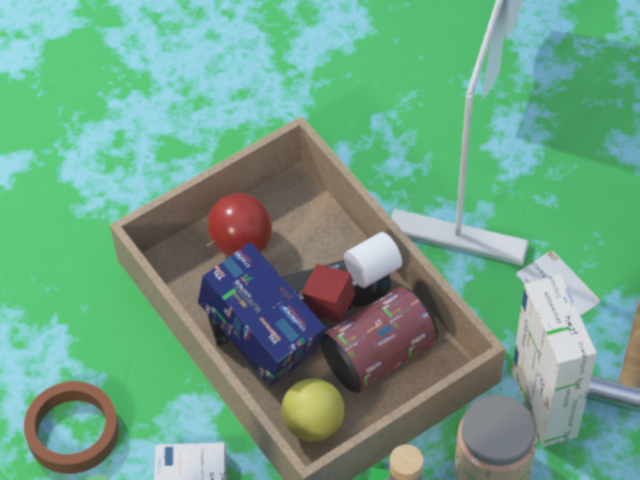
open gripper how much for the roll of tape @ [61, 397]? Report lengths in meters. Number only.
0.10
open gripper how much for the block @ [328, 292]? Report lengths in meters. Number only.
0.05
What's the span of the box @ [260, 314] along its longest direction? Report lengths in meters. Number only.
0.14
how far apart the jar @ [496, 441] and the box @ [260, 314]
Report lengths in meters. Number only.
0.28
